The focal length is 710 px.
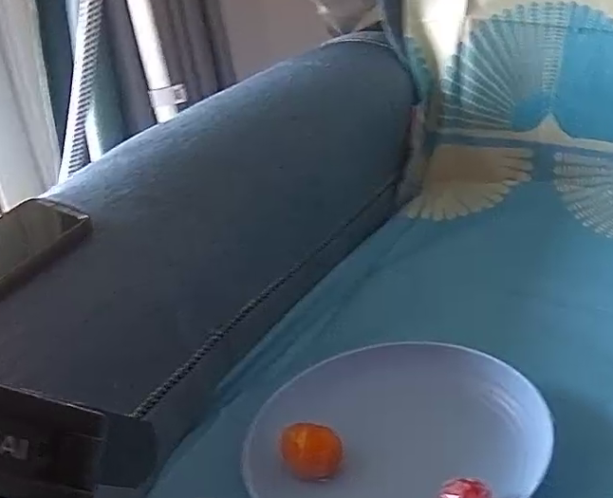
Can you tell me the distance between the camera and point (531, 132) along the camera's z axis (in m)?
0.762

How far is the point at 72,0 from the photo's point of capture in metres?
0.964

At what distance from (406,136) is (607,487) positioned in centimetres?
49.6

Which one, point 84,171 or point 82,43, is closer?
point 84,171

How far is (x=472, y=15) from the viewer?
761 millimetres

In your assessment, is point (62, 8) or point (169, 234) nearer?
point (169, 234)

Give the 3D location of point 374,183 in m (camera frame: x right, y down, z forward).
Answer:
(0.070, -0.069, 0.742)

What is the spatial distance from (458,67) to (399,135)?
0.104 meters

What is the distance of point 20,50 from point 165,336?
85.9 cm

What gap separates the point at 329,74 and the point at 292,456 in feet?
1.482

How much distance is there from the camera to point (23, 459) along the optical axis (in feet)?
0.442

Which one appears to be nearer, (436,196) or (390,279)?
(390,279)

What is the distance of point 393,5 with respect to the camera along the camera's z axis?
32.42 inches

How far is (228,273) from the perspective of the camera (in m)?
0.561

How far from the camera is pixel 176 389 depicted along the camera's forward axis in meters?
0.505

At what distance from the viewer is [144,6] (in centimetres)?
94.1

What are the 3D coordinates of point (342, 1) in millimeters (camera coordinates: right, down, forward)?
(35, -324, 894)

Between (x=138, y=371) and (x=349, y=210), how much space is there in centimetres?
30.3

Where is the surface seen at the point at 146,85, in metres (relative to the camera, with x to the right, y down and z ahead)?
(-0.257, -0.257, 1.085)

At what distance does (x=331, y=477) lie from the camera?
1.433ft

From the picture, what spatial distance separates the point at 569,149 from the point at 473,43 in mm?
163

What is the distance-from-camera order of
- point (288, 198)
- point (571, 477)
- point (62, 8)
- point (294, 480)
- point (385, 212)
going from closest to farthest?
point (571, 477)
point (294, 480)
point (288, 198)
point (385, 212)
point (62, 8)

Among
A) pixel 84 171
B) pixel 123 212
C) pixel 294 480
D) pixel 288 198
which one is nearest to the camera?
pixel 294 480
